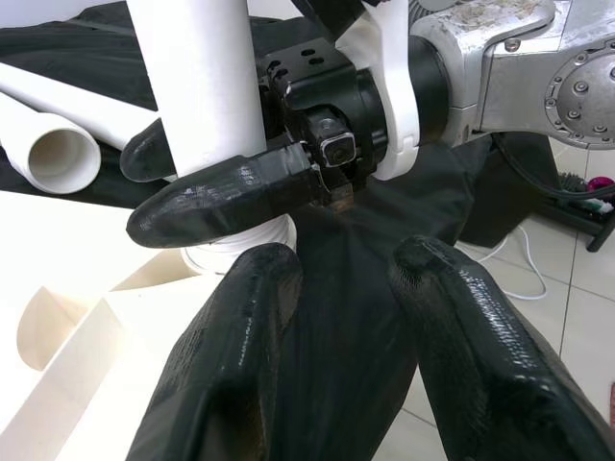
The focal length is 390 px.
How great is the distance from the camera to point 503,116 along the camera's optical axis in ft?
0.539

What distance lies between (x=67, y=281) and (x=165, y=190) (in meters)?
0.085

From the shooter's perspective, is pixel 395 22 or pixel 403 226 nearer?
pixel 395 22

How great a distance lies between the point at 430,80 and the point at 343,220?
5.04 inches

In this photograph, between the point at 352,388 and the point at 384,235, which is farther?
the point at 384,235

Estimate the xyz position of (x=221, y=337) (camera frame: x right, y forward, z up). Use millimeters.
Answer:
(-14, 62, -17)

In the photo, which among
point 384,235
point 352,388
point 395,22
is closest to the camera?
point 395,22

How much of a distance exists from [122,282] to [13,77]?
300mm

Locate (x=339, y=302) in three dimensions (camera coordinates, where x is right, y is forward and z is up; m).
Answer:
(0.015, 0.218, -0.040)

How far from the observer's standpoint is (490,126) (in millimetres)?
169

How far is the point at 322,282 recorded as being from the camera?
0.229 m

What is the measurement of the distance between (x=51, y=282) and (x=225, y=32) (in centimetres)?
14.3

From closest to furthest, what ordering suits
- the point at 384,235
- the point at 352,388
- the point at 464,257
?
the point at 464,257 < the point at 352,388 < the point at 384,235

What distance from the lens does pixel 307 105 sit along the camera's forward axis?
142 millimetres

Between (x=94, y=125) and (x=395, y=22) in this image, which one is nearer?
(x=395, y=22)

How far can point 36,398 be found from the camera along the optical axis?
150 millimetres

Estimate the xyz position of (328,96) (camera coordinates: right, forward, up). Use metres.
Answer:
(0.006, 0.142, 0.049)

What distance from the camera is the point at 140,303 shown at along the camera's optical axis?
0.559 ft

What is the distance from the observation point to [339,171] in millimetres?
147

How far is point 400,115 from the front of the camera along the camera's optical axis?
0.145 meters

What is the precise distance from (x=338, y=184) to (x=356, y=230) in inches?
4.53

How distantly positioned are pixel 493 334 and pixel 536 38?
0.136m

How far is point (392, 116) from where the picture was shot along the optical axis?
145mm
